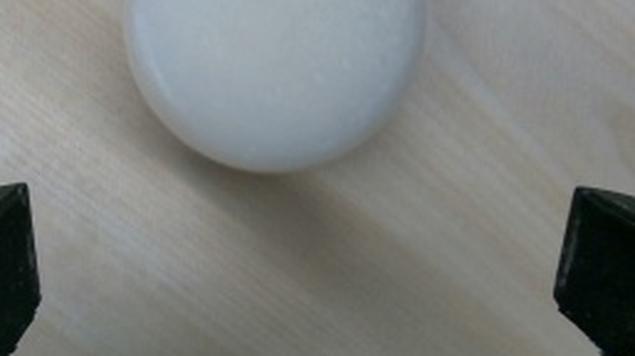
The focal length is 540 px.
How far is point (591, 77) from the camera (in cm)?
14.8
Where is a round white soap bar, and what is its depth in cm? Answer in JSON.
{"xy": [277, 11], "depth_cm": 10.9}
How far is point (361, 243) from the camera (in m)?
0.154
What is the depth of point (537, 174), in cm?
15.1
